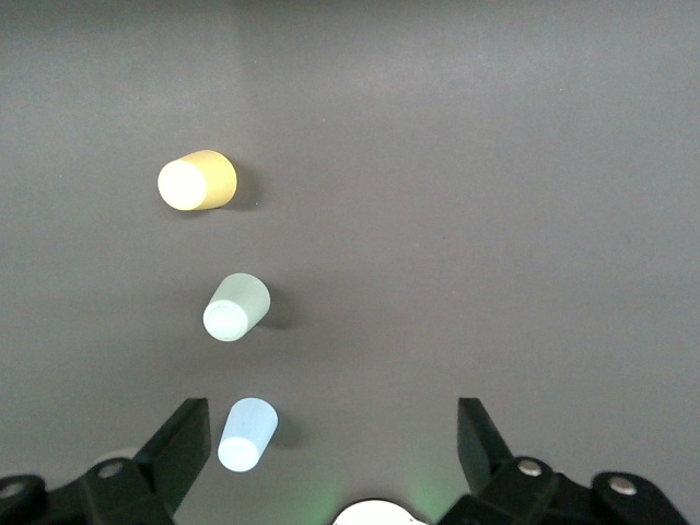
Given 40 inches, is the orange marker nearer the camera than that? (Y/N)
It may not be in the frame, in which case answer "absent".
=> absent
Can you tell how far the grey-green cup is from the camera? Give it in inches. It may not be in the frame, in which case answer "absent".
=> 19.6
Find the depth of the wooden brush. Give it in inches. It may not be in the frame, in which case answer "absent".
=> absent
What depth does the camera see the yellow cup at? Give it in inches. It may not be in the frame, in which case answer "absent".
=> 18.5
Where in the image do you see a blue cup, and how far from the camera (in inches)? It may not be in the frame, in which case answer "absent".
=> column 247, row 434, 22.8 inches
